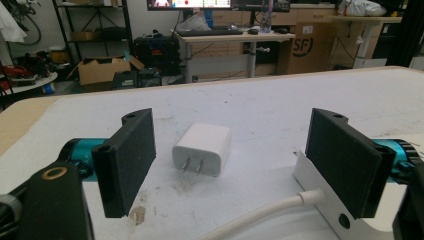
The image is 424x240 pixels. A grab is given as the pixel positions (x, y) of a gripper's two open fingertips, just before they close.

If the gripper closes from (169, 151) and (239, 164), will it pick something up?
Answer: Yes

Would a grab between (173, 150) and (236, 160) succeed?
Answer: Yes

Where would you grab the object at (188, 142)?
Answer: [[172, 141], [243, 170]]

